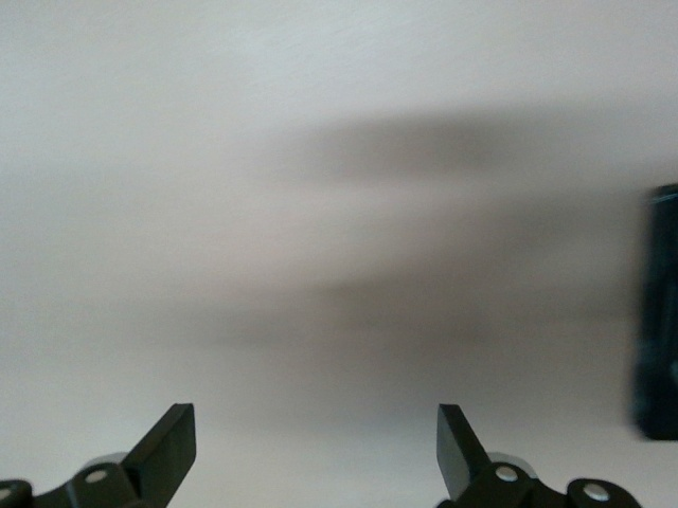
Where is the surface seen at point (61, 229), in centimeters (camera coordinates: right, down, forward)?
(-17.8, -1.9, 25.9)

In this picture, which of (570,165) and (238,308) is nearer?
(570,165)

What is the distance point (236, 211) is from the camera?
239 millimetres

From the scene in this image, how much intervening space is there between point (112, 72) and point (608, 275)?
29.0 centimetres

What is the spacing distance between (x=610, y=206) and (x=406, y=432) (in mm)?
192

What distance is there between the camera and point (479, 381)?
0.26m

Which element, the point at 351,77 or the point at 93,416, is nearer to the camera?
the point at 351,77

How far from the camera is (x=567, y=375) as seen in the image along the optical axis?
252 mm

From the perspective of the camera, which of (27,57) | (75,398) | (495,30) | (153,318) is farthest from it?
(75,398)

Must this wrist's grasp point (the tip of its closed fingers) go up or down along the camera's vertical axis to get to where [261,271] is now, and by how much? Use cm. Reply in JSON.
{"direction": "up", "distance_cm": 5.4}

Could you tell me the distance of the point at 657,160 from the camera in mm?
199

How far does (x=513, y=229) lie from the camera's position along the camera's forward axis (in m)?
0.22

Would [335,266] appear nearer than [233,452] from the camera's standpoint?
Yes

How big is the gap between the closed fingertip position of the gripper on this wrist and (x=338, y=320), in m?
0.10

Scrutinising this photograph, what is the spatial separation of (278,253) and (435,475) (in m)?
0.20

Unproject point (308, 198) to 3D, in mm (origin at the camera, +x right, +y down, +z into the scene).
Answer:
(-19, -34, 230)

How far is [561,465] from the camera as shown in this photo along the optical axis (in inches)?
11.05

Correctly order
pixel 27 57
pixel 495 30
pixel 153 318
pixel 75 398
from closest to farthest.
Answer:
1. pixel 495 30
2. pixel 27 57
3. pixel 153 318
4. pixel 75 398

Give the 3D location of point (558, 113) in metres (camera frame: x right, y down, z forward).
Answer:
(0.105, -0.070, 0.197)

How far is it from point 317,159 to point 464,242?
0.09 metres

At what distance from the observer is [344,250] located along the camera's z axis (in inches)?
9.42

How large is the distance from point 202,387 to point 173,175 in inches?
6.08

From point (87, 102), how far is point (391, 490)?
0.33 m

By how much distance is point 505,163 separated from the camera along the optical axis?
8.22 inches

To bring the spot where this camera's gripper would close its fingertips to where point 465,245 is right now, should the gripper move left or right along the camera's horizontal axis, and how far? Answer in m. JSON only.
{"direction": "right", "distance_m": 0.079}

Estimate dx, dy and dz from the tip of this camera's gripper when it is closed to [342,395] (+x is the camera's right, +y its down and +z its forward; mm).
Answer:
(11, 32, 118)

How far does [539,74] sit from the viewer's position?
0.19 m
